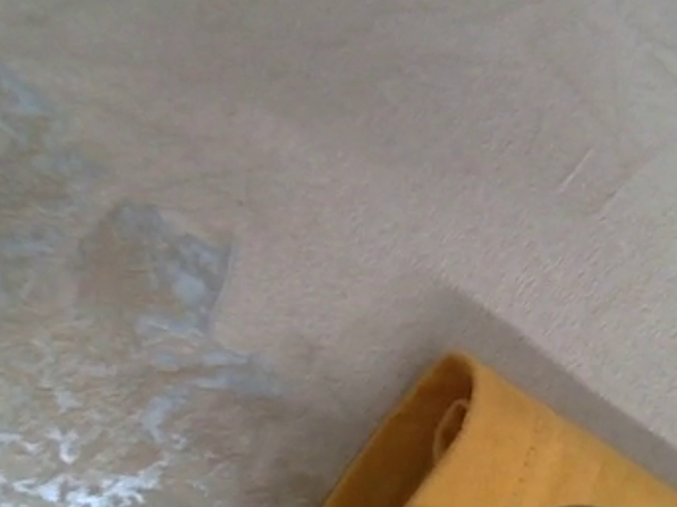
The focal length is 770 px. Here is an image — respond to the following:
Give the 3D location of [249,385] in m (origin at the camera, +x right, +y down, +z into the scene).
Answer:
(-0.016, 0.024, 0.137)

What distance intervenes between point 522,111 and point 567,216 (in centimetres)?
2.2

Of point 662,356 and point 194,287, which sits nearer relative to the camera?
point 194,287

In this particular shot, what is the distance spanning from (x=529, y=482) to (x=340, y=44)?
8.2cm

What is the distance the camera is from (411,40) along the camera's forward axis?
13.5cm

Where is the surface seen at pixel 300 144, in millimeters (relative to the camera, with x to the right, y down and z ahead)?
(-6, -19, 133)

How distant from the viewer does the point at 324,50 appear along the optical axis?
0.433 ft

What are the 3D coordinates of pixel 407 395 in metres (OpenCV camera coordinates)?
(0.013, 0.026, 0.142)

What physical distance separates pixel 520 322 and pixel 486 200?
0.025 metres

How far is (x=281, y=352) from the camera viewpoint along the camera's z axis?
13.8 centimetres

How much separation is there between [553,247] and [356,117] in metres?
0.046

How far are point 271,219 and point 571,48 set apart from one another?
0.064 m

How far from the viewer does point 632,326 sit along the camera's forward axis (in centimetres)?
15.4

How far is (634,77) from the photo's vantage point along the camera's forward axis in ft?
0.481

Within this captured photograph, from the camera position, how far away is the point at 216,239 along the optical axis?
0.434 ft

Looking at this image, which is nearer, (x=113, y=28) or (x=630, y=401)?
(x=113, y=28)

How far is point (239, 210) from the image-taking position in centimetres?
13.3

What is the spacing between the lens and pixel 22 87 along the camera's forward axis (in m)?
0.122

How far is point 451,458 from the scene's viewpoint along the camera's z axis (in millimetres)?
125

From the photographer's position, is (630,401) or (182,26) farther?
(630,401)

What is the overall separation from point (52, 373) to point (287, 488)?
47mm
